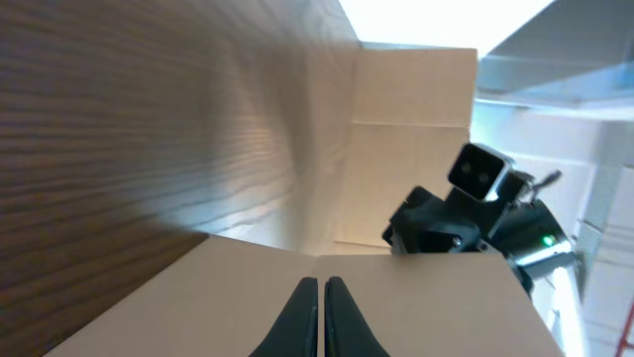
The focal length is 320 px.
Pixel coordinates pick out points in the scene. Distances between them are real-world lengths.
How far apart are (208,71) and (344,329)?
0.229 metres

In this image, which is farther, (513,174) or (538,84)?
(538,84)

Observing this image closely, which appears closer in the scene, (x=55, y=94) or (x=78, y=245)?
(x=55, y=94)

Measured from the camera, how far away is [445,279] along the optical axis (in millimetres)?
194

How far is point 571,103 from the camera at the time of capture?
72.30 inches

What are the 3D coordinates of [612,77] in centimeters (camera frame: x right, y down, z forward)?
(161.4, -55.8, 175.9)

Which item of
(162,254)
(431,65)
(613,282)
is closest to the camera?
(162,254)

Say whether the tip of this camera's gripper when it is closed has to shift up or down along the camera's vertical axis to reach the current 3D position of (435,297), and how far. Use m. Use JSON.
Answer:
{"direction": "down", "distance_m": 0.032}

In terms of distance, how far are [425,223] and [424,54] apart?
73.3cm

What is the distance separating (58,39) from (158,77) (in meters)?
0.061

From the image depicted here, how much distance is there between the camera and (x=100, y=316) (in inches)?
6.99

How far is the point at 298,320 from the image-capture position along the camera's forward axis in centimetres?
6.6

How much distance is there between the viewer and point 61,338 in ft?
0.521

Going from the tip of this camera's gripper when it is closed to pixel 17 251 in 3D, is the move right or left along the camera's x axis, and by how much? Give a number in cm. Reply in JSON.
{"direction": "left", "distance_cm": 12.6}

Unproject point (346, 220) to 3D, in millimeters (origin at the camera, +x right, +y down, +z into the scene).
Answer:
(80, 129, 999)

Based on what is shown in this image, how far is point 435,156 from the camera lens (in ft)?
2.912

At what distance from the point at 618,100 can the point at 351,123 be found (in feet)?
5.892

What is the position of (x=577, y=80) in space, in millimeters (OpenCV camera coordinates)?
(1458, -557, 1807)

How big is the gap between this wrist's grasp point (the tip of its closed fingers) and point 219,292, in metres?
0.119

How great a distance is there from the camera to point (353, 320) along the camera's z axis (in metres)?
0.066

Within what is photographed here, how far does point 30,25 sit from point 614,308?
2.935 metres

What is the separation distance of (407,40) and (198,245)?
29.07 inches

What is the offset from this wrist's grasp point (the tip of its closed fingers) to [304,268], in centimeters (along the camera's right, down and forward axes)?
(-0.9, 2.6, 12.0)

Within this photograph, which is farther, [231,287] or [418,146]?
[418,146]

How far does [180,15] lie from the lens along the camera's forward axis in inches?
8.02

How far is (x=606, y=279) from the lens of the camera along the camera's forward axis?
204.1cm

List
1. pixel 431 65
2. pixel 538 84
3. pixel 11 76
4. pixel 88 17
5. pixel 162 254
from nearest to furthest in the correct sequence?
1. pixel 11 76
2. pixel 88 17
3. pixel 162 254
4. pixel 431 65
5. pixel 538 84
